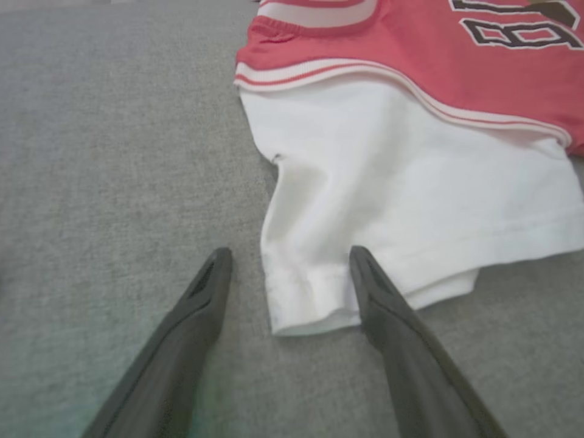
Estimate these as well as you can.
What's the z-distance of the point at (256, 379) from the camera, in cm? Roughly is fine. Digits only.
8
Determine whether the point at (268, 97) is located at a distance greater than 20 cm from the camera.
no
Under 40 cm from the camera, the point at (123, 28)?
yes
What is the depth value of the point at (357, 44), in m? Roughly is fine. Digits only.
0.16
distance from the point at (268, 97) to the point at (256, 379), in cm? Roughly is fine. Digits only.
12
